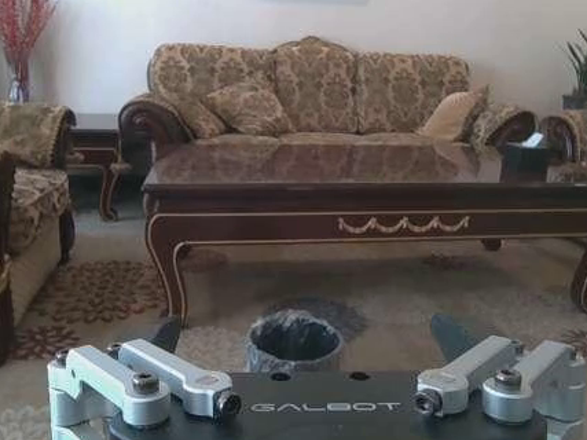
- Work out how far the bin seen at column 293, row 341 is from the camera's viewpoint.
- About 135.5 cm.
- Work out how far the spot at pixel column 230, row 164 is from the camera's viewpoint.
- About 196.5 cm.
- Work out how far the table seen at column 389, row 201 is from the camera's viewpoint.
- About 177.1 cm.
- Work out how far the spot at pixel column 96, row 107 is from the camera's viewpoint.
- About 349.3 cm.
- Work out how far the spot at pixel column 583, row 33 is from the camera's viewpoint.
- About 388.0 cm.
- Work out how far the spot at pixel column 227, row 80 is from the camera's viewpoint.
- About 325.4 cm.
